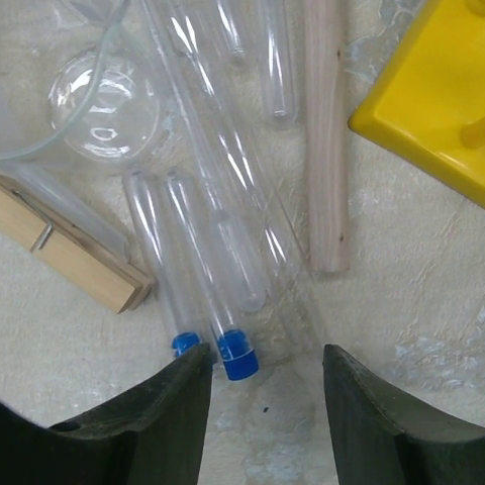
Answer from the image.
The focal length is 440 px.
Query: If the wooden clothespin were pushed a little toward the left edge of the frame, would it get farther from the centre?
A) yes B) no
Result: A
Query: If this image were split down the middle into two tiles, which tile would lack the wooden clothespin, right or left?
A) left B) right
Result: B
